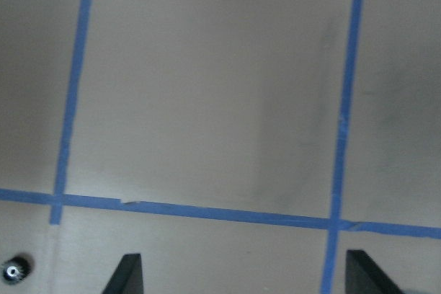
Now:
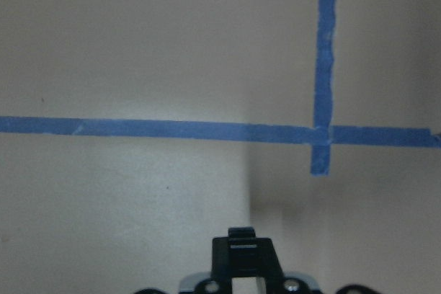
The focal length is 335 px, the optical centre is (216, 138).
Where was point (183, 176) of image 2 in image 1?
out of view
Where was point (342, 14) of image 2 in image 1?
[76, 127]
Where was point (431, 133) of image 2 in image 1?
[121, 202]
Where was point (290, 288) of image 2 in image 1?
on the gripper
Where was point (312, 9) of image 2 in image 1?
[59, 123]
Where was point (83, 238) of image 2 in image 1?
out of view
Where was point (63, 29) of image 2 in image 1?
out of view
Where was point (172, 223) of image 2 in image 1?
out of view
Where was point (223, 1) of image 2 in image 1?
[6, 112]
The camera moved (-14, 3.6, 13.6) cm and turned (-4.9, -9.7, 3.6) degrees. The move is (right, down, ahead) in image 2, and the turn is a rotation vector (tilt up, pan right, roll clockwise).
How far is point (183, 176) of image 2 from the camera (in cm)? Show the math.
In image 1: out of view, so can't triangulate
Depth ≈ 19.4 cm
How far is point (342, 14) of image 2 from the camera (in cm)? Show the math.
In image 1: (76, 127)
Lens distortion: small
With the camera's turn undone = (76, 127) rotated by (4.9, 9.7, -3.6) degrees = (137, 106)
Shift in x = 137 - 342 = -205 px
Pixels from centre = 137 - 216 = -79 px
Depth = (focal length * move right - pixels from centre * move ahead) / shift = (335 * (-14) - (-79) * 13.6) / (-205) = (-4690 - (-1074.4)) / (-205) = -3615.6 / (-205) = 17.6 cm
